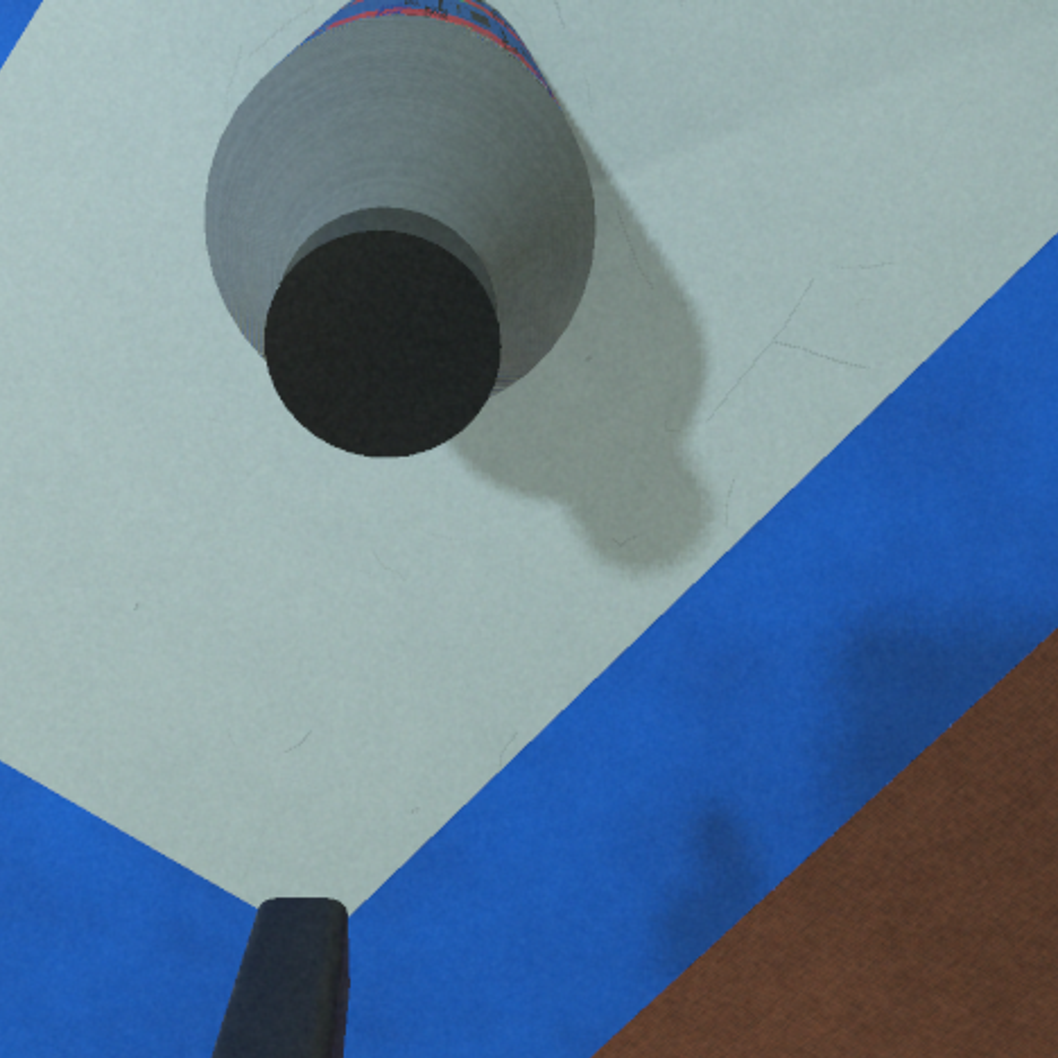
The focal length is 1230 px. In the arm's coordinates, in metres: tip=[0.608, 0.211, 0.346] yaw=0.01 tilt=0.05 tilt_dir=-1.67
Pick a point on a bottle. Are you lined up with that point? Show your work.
Bottle: pixel (399, 279)
Spot straight below the gripper: (535, 237)
Gap right in the picture ≈ -0.031 m
Gap up in the picture ≈ 0.042 m (as if seen from straight overhead; perspective puts the point's pixel below the landing spot)
Picture right, in the arm's axes = (cos(yaw), sin(yaw)) = (cos(0.01), sin(0.01)) = (1.000, 0.010)
Picture up, in the arm's axes = (-sin(yaw), cos(yaw)) = (-0.010, 1.000)
Move = gap right · picture right + gap up · picture up = -0.031 · (1.000, 0.010) + 0.042 · (-0.010, 1.000) = (-0.031, 0.042) m
Goal = tip + move = (0.608, 0.211) + (-0.031, 0.042) = (0.577, 0.253) m
Length of the move = √((-0.031)² + 0.042²) = 0.052 m
Lined up (within 0.02 m)? 0.052 ≥ 0.02, so no
